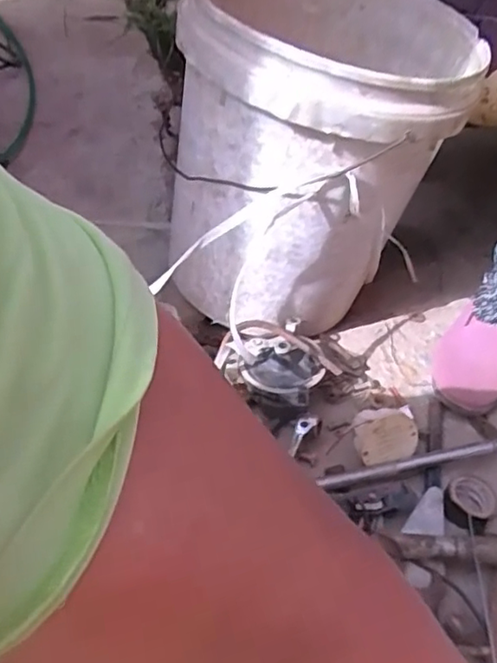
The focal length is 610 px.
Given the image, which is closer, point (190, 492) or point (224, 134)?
point (190, 492)

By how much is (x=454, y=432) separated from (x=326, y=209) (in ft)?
1.016

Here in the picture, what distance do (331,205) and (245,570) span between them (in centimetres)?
49.9

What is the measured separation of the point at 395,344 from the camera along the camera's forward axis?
0.822 metres

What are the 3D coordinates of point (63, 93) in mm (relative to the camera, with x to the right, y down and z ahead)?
(-306, -393, 995)

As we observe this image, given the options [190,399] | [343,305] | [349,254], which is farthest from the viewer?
[343,305]

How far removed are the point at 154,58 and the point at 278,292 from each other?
0.730 meters

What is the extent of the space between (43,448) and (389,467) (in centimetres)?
55.4

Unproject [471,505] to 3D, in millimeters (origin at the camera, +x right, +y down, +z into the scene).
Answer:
(231, 181, 634)

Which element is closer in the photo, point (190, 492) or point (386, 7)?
point (190, 492)

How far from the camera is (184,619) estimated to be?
0.528 ft

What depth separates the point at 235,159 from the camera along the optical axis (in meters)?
0.620

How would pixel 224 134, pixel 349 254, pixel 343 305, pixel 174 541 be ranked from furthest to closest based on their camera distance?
pixel 343 305 > pixel 349 254 > pixel 224 134 > pixel 174 541

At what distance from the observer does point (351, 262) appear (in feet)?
2.321

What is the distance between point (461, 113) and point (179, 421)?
0.525 meters

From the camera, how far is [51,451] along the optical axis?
13.8cm

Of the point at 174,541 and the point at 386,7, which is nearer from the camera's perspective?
the point at 174,541

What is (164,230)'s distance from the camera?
0.922 meters

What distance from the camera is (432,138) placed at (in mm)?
588

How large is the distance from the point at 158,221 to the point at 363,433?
1.561 ft

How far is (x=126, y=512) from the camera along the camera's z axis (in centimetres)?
14.9

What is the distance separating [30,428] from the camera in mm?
136

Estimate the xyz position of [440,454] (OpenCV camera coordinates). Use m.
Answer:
(0.207, 0.133, 0.659)
